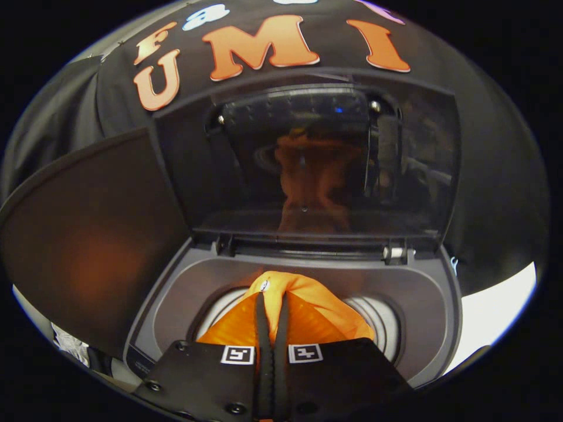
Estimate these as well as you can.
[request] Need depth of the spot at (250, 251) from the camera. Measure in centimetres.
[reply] Depth: 25.0 centimetres.
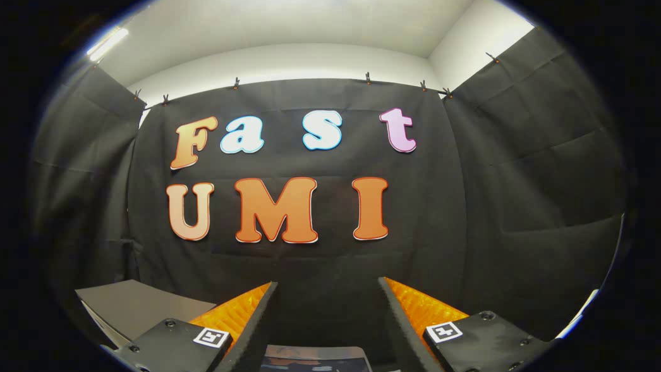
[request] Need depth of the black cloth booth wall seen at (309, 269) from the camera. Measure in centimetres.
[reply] Depth: 82.5 centimetres.
